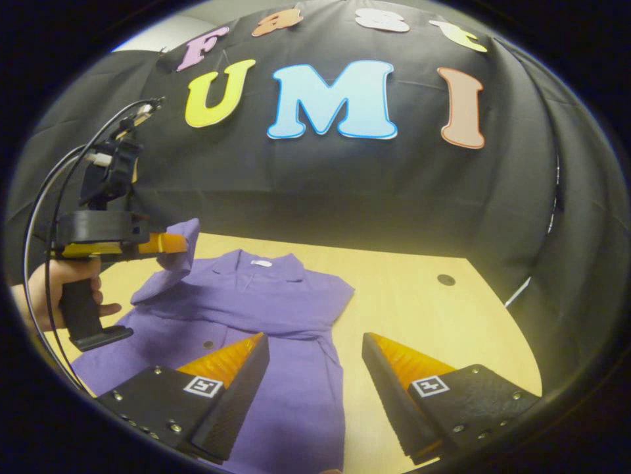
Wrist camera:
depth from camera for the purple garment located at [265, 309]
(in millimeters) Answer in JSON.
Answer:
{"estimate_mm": 333}
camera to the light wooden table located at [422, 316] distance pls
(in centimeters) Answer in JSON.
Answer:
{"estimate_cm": 33.6}
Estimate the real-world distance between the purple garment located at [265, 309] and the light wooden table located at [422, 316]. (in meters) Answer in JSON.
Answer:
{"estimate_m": 0.290}
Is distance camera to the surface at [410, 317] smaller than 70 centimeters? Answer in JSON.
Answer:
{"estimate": true}
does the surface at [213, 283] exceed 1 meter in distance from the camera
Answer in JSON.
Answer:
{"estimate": false}
